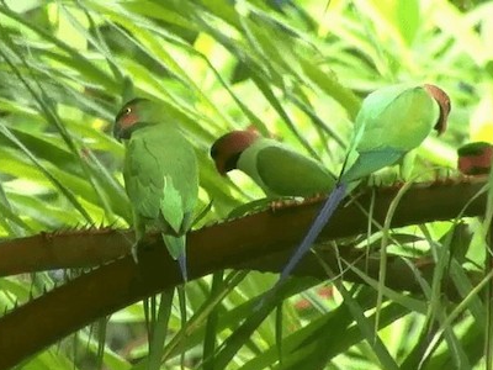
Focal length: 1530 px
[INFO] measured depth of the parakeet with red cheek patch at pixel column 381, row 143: 1.74 m
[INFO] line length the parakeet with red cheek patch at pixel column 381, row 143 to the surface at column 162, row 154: 0.25 m
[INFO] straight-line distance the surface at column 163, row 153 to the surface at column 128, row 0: 0.32 m
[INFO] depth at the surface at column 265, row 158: 1.80 m
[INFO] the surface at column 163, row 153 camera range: 1.76 m
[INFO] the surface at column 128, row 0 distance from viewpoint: 1.99 m
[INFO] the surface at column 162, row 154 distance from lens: 1.76 m
